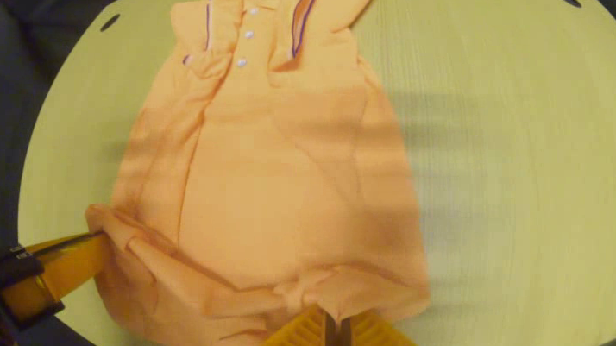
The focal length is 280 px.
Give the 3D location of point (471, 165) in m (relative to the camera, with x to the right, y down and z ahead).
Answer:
(0.116, -0.008, 0.173)

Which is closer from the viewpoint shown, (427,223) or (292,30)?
(427,223)

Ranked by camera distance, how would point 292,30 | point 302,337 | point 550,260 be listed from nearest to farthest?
point 302,337 → point 550,260 → point 292,30

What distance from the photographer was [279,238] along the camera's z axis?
0.182 meters

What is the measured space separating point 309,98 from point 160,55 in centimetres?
22.4

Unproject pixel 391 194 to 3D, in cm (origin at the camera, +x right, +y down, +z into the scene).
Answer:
(5.5, 1.6, 17.8)

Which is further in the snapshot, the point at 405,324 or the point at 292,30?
the point at 292,30

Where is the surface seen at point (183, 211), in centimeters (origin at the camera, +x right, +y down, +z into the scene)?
(-9.9, 3.3, 20.2)

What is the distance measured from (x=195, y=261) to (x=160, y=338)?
102mm

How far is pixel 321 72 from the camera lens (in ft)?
0.704

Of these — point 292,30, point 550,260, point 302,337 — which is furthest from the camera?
point 292,30

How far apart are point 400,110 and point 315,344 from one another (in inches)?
7.16

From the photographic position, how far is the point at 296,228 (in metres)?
0.182

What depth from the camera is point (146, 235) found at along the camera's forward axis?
188mm

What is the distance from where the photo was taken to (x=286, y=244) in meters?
0.179

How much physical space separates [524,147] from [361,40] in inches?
6.97

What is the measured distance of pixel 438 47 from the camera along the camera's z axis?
0.211 meters

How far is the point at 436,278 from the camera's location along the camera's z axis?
6.12 inches

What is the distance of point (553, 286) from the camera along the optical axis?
129mm

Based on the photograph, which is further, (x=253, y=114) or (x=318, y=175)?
(x=253, y=114)

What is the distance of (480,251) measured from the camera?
15.4 cm

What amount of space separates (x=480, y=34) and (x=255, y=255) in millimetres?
309

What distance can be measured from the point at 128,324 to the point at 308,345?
20.7 centimetres
